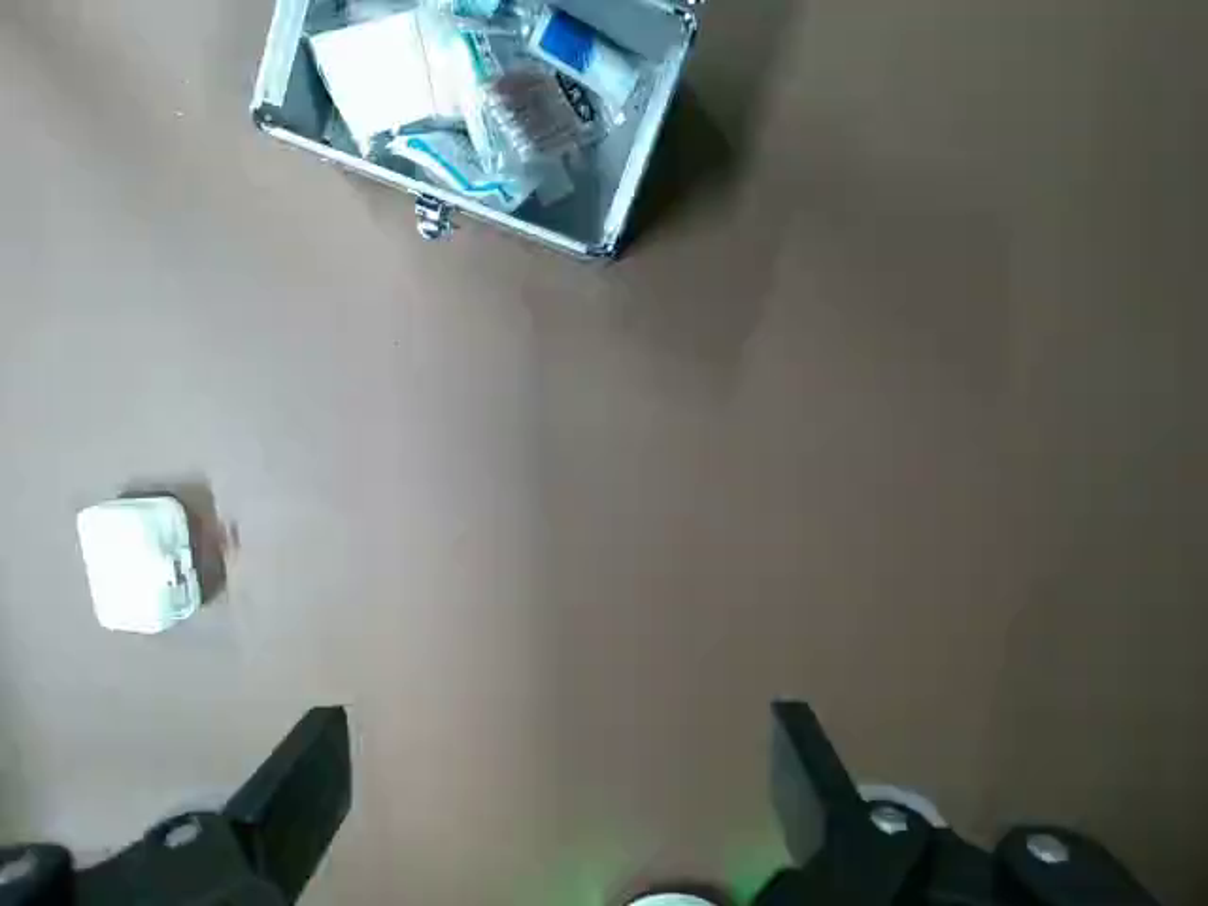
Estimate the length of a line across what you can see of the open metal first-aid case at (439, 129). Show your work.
Actual size ≈ 25.8 cm
Endpoints: (261, 129), (661, 129)
Size in the image = 661 - 261 = 400 px
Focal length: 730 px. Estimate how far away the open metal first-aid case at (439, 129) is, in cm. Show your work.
Depth = focal length · actual size / size in the image = 730 · 25.8 / 400 = 47.1 cm
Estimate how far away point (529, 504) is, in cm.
63.8
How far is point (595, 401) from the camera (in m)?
0.62
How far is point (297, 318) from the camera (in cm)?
60.8
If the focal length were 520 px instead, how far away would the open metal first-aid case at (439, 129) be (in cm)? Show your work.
Depth = focal length · actual size / size in the image = 520 · 25.8 / 400 = 33.5 cm
